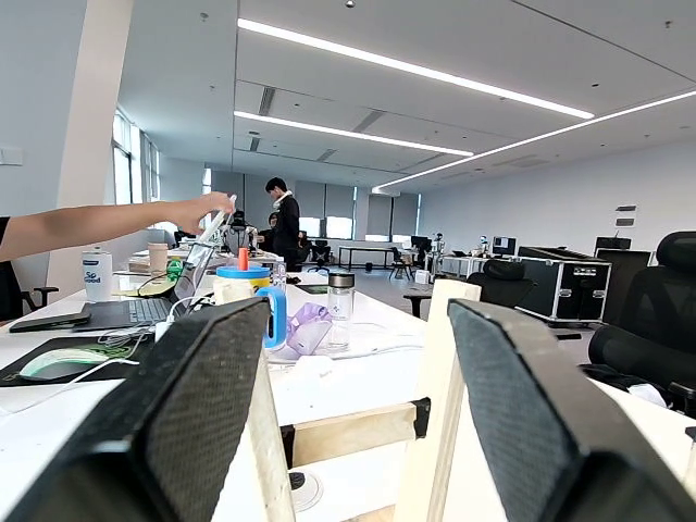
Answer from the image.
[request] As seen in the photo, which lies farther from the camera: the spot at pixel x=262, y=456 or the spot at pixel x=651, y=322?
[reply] the spot at pixel x=651, y=322
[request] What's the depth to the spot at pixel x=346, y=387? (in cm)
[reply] approximately 59.1 cm
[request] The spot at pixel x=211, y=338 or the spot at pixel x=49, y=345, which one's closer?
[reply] the spot at pixel x=211, y=338
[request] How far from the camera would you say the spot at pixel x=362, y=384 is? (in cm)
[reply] approximately 60.9 cm
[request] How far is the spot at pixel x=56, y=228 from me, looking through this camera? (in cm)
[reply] approximately 73.4 cm
